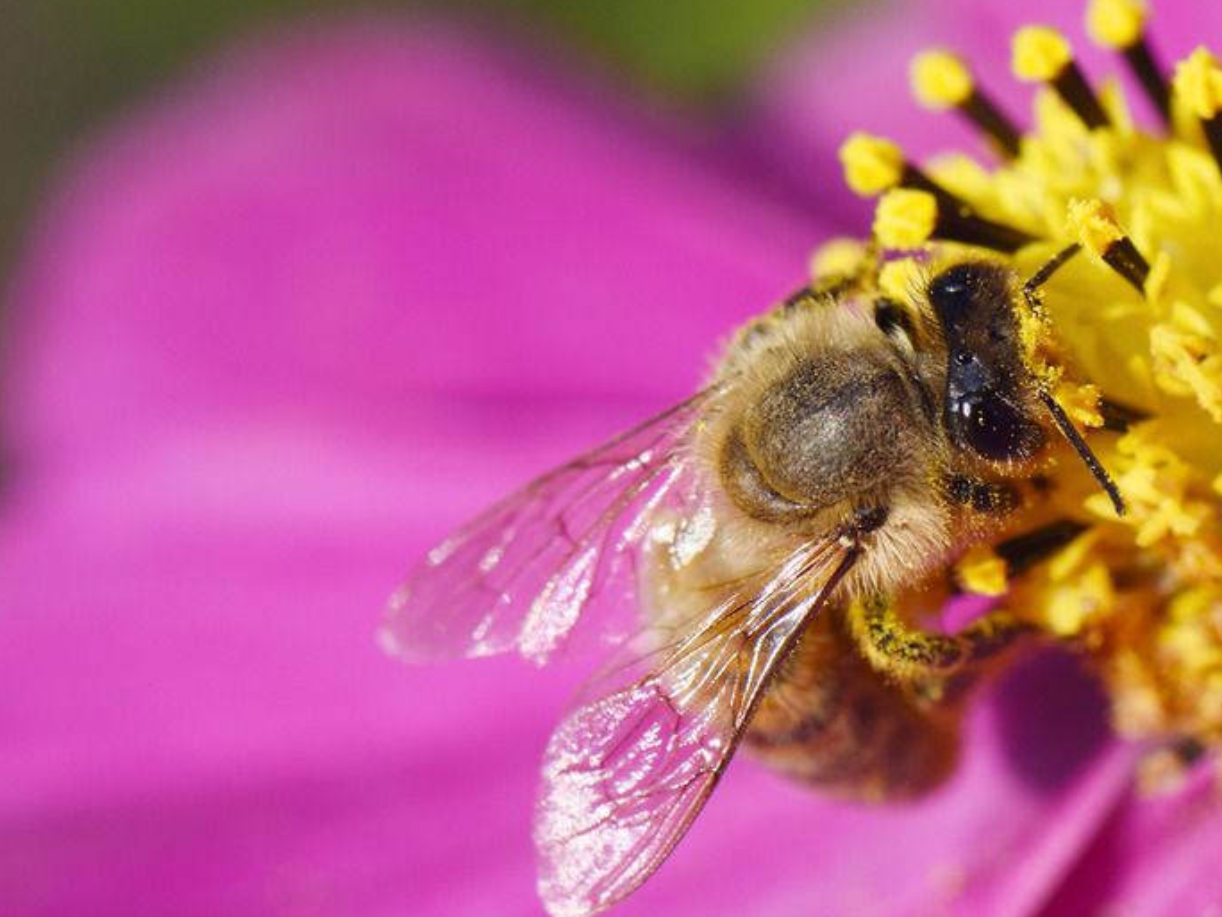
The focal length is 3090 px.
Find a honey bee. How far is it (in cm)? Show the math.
Pixel: (756, 569)
Endpoints: (536, 807), (1071, 247)
Apparent size = √((1071 - 536)² + (807 - 247)²) = 774 px
Actual size ≈ 1.4 cm
Depth = focal length · actual size / apparent size = 3090 · 1.4 / 774 = 5.6 cm
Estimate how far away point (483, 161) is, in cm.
8.2
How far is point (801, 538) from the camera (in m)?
0.055
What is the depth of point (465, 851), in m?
0.070
